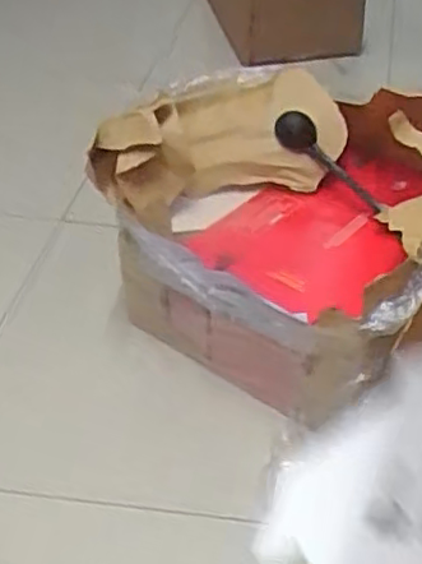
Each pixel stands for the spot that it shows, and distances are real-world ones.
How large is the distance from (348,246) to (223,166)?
6.79 inches

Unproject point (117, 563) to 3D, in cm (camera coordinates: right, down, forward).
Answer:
(-8.0, 24.4, 67.4)

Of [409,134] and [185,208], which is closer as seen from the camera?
[409,134]

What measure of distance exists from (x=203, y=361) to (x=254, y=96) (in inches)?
11.78

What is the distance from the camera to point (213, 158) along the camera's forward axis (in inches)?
32.75

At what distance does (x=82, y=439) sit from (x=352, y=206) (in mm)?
394

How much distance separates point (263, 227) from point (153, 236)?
12.2 centimetres

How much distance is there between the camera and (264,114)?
844mm

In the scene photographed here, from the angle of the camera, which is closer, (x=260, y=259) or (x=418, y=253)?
(x=418, y=253)

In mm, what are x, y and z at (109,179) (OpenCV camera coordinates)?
(-94, -96, 752)

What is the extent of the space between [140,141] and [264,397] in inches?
10.60

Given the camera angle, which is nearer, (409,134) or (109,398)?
(409,134)

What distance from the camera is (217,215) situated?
0.810m

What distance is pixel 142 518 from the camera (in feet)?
2.182

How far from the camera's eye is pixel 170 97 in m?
0.801

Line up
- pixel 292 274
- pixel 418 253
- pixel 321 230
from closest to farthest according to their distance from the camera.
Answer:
1. pixel 418 253
2. pixel 292 274
3. pixel 321 230

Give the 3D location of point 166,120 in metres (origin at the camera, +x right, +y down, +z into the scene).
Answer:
(-0.041, -0.154, 0.761)

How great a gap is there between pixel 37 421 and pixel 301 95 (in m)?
0.474

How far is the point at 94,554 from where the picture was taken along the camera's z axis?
67.9 cm

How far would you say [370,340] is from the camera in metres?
0.615

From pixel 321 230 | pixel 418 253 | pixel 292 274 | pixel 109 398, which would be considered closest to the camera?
pixel 418 253

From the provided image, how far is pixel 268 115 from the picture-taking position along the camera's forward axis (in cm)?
84.2

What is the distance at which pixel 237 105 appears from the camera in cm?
84.1
